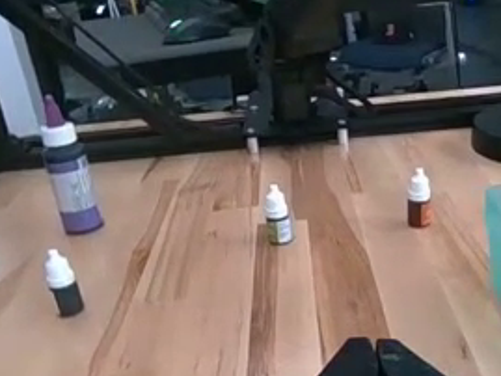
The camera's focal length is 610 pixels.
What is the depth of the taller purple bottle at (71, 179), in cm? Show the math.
Actual size ≈ 12.4 cm
Edge pixels: (47, 95), (86, 231)
Size in pixels = √((86 − 47)² + (231 − 95)²) = 141 px
Depth = focal length × actual size / size in pixels = 610 × 12.4 / 141 = 53.6 cm
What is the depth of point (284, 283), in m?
0.444
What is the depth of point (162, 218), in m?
0.570
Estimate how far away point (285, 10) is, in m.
0.637
